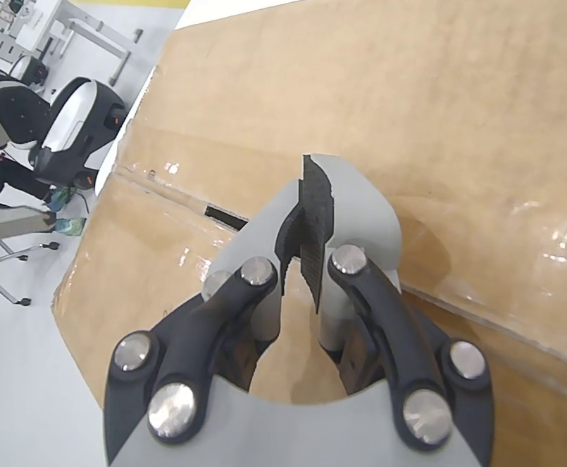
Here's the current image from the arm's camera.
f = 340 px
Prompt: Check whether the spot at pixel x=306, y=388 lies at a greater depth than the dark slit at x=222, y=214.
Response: Nope

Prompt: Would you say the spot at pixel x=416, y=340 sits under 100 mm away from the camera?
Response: Yep

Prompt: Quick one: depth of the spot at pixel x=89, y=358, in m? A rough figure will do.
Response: Estimated at 0.21 m.

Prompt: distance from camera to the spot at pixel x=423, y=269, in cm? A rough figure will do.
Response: The camera is 10 cm from the spot at pixel x=423, y=269.

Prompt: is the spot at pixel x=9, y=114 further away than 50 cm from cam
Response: Nope

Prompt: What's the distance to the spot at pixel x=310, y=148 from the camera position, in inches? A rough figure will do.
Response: Depth: 5 in.

